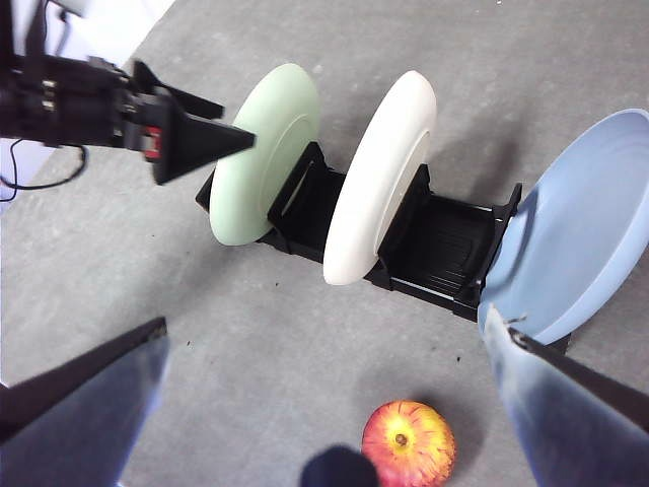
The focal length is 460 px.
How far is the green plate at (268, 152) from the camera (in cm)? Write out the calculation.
True size: about 18.2 cm
Opposite edges: (219, 241), (303, 71)
Size in the image = sqrt((303 - 219)^2 + (241 - 71)^2) = 190 px
Depth = focal length * true size / size in the image = 460 * 18.2 / 190 = 44.1 cm
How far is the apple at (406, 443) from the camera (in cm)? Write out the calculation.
True size: about 7.0 cm
Opposite edges: (362, 443), (454, 443)
Size in the image = 454 - 362 = 92 px
Depth = focal length * true size / size in the image = 460 * 7.0 / 92 = 35.0 cm
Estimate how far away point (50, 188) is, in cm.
75.8
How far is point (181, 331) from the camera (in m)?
0.536
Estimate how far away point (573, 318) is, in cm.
27.0
